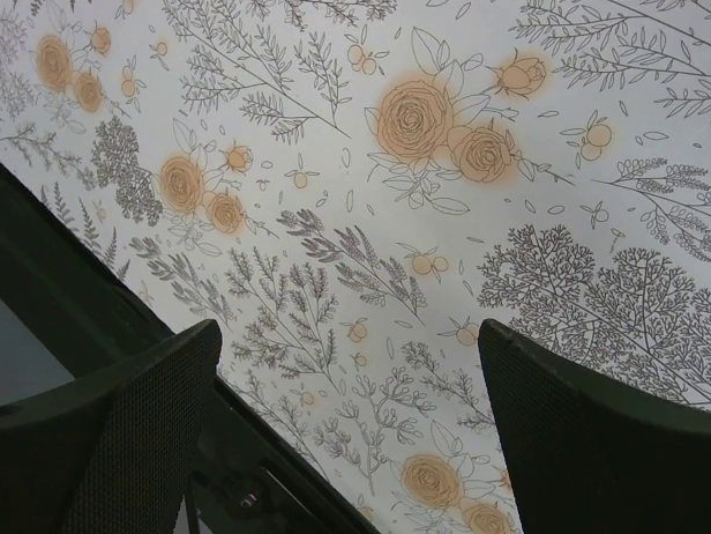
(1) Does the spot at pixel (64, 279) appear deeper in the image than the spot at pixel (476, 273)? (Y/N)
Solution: Y
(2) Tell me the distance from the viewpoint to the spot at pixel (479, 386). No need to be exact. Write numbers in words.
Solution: two hundred fifty-nine millimetres
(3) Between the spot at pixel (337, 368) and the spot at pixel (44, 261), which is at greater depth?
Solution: the spot at pixel (44, 261)
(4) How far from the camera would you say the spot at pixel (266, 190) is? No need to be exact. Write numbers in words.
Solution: two hundred eighty-eight millimetres
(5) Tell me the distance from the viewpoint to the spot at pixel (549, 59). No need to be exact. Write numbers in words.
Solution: two hundred seven millimetres
